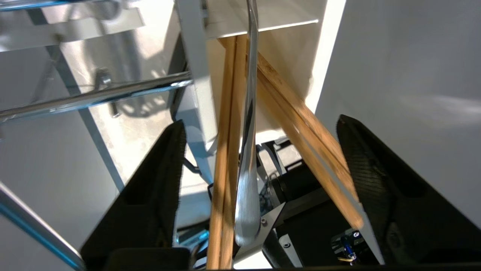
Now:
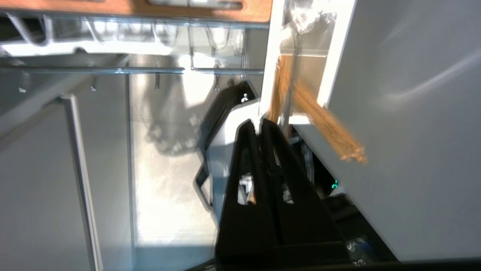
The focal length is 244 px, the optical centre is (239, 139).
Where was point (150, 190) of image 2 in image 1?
[131, 154]
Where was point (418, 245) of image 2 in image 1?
out of view
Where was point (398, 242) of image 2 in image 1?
out of view
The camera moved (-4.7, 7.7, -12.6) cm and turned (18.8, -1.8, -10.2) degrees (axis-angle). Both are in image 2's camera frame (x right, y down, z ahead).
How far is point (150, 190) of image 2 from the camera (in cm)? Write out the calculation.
Same point in image 1: (131, 154)
Lens distortion: small
Without the rotation = (131, 154) rotated by (-18.8, 1.8, 10.2) degrees = (125, 217)
Parallax in y = 217 - 190 = 27 px
Pixels from centre = 217 - 139 = 78 px
Depth = (focal length · move down - pixels from centre · move ahead) / parallax = (244 · 7.7 - 78 · (-12.6)) / 27 = (1878.8 - (-982.8)) / 27 = 2861.6 / 27 = 106.0 cm
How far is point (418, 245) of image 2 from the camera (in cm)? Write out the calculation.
Same point in image 1: out of view, so can't triangulate
Estimated depth ≈ 19.8 cm
